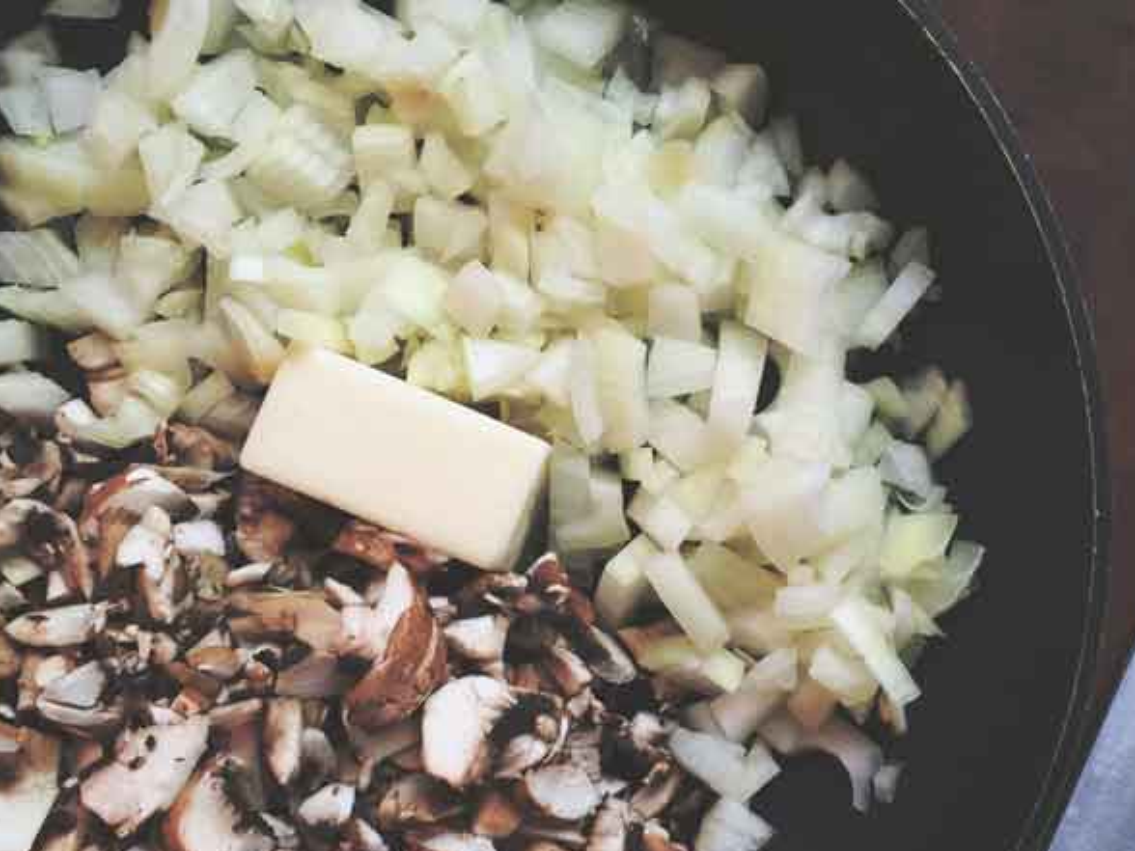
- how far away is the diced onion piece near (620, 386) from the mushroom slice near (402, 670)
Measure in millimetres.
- Somewhere around 76 millimetres.
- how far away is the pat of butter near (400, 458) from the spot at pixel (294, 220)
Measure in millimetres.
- Somewhere around 60 millimetres.
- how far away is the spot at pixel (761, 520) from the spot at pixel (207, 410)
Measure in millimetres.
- Somewhere around 126 millimetres.
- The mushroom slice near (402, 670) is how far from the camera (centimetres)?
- Close to 44.0 centimetres.
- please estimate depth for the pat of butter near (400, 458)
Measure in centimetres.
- Roughly 45.8 centimetres from the viewpoint.
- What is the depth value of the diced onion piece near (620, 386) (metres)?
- It's about 0.462 metres away.
